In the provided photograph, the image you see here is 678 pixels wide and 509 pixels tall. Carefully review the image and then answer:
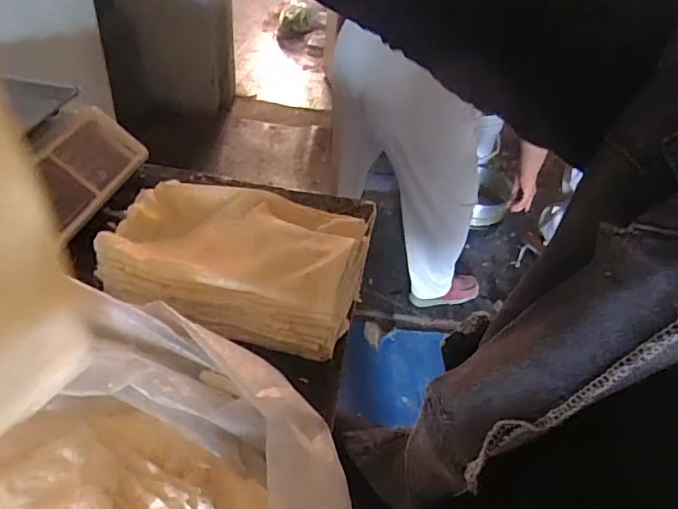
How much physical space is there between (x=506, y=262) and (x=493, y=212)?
200 mm

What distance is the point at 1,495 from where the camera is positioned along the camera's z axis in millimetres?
366

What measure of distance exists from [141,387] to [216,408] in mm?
63

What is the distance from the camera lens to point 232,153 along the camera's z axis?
2436 millimetres

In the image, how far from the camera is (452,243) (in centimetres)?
161.8

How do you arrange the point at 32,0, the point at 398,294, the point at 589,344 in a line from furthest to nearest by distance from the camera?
the point at 398,294 → the point at 32,0 → the point at 589,344

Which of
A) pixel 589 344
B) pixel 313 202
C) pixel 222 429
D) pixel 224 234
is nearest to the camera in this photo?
pixel 589 344

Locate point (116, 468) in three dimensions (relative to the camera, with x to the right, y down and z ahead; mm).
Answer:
(-167, 160, 403)

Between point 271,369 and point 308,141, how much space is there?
210.8 cm

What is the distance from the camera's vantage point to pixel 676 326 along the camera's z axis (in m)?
0.18

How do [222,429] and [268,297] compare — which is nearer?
[222,429]

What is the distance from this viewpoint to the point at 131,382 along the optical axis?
0.44m

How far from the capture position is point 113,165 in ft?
2.48

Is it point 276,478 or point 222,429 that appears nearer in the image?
point 276,478

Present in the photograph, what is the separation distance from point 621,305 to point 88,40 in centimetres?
146.9

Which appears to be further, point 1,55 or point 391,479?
point 1,55

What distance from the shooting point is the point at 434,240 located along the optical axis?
1595mm

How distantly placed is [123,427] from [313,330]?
0.651ft

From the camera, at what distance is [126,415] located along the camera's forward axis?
0.45m

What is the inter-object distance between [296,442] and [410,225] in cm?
117.2

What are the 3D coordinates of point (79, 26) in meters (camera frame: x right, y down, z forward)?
(-0.625, -0.548, 1.299)

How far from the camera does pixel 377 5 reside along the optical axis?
33.0cm

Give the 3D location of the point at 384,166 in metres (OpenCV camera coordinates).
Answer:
(0.134, -0.257, 1.556)
